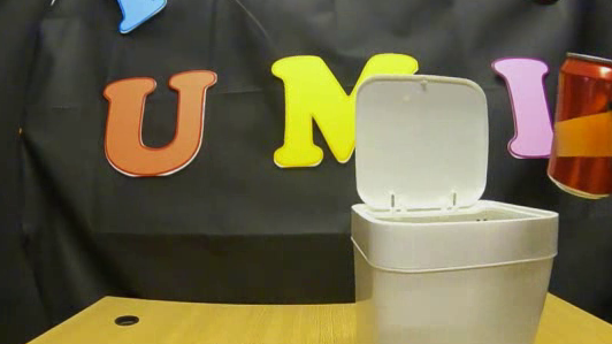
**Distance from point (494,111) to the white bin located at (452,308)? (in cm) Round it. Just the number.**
67

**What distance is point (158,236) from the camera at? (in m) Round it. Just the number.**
0.78

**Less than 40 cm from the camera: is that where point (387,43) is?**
Nope.

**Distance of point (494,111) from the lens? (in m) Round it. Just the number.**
0.79

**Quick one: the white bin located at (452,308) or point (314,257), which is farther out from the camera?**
point (314,257)

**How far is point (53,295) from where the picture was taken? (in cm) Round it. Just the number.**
76

